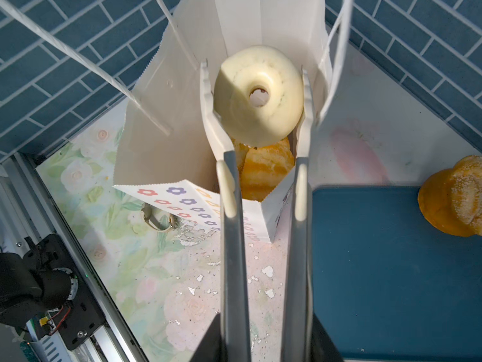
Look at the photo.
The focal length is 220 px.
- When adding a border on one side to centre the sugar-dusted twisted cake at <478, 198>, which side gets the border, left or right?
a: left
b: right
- b: right
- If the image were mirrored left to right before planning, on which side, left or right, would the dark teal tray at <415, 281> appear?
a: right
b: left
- b: left
